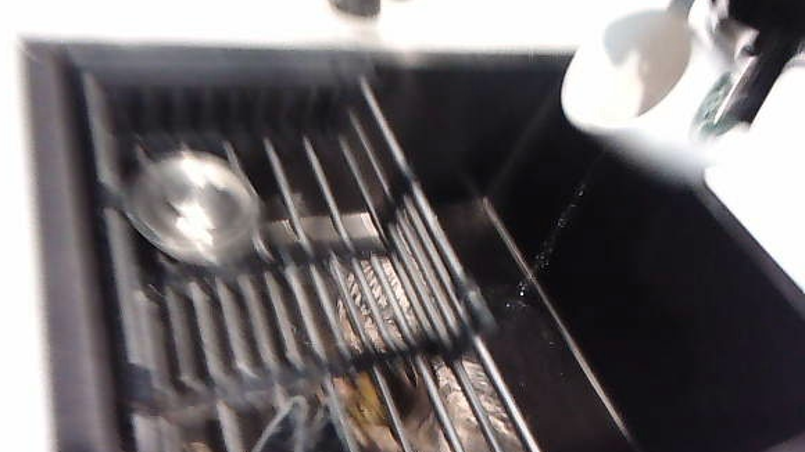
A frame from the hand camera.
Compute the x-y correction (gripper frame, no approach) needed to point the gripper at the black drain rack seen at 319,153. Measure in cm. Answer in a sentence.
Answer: It's 3.8 cm to the left and 15.4 cm down.
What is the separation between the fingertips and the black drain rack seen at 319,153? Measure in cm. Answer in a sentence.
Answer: It's 42.4 cm.
